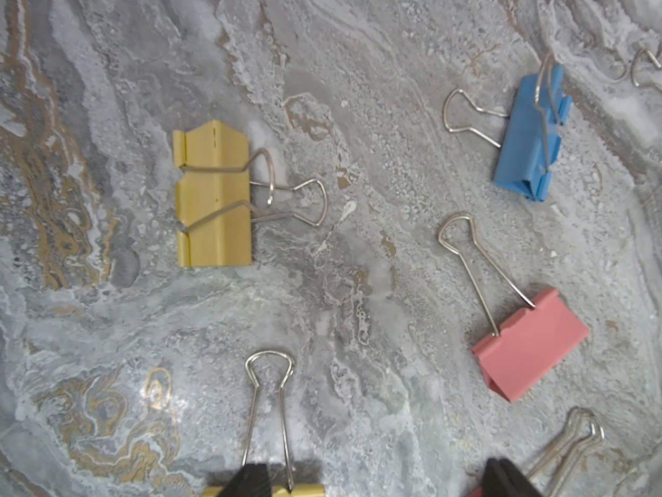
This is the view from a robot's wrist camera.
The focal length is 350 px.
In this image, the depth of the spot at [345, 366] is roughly 15.8 centimeters.
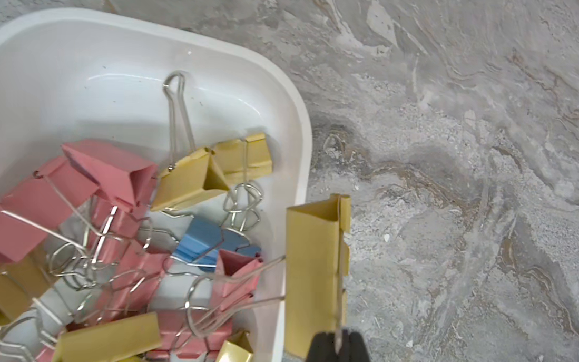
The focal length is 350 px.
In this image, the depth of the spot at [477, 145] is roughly 29.0 centimeters.
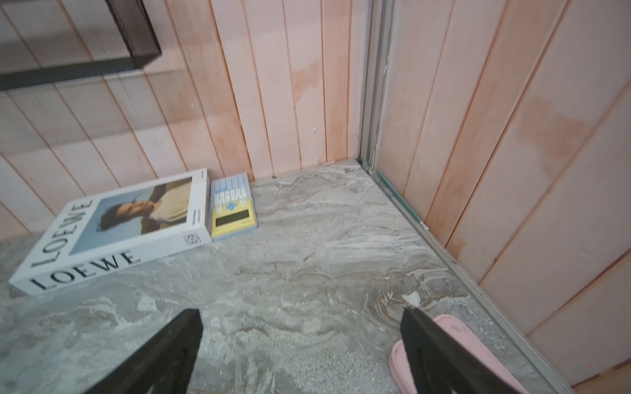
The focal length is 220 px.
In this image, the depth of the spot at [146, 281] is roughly 33.7 centimeters.
